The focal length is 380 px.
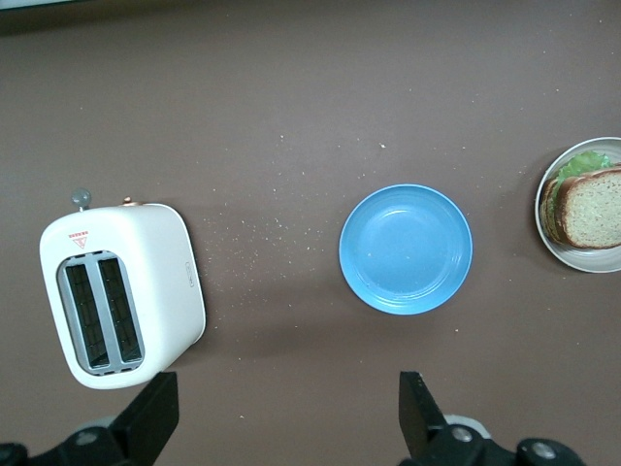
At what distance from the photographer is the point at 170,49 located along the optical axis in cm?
57.1

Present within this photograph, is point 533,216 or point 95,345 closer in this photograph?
point 95,345

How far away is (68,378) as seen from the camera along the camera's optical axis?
62.8 cm

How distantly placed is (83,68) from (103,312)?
389 mm

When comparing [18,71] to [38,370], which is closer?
[18,71]

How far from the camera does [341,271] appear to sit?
0.594 metres

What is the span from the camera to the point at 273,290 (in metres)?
0.601

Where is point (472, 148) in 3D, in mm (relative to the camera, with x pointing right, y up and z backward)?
(240, 135, -568)

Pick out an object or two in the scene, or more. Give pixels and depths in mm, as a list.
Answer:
- sandwich [592,208]: 508 mm

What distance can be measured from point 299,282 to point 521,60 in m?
0.472

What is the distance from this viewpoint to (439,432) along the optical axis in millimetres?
109

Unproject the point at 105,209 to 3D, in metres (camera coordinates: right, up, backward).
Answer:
(-0.249, 0.033, -0.446)

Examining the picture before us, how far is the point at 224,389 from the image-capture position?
62.1 cm

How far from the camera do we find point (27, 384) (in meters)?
0.631

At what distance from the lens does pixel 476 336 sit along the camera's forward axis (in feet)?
1.956

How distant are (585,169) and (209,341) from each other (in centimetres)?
62.7

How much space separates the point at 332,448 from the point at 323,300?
25.3cm

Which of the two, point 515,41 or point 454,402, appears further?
point 454,402
